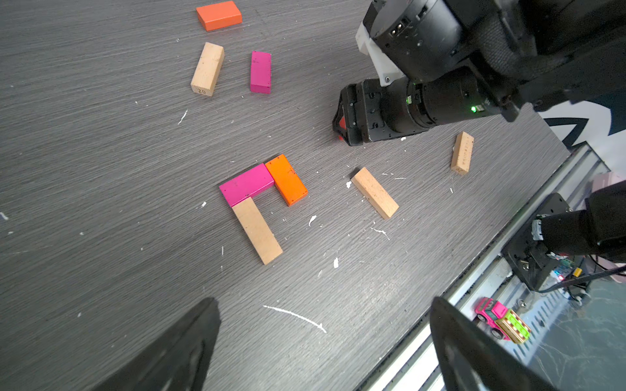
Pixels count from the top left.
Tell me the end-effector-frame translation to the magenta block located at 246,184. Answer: It's 89 mm left, 30 mm down and 179 mm forward in the gripper's frame.
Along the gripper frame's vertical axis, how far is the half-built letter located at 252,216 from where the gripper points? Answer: It's 57 mm down in the gripper's frame.
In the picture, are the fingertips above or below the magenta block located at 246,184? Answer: The fingertips appear below the magenta block located at 246,184 in the picture.
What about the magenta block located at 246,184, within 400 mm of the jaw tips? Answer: yes
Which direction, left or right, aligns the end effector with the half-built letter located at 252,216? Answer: Left, judging by the image.
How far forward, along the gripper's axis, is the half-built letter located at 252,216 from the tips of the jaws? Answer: Around 155 mm to go.
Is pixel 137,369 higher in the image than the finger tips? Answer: No.
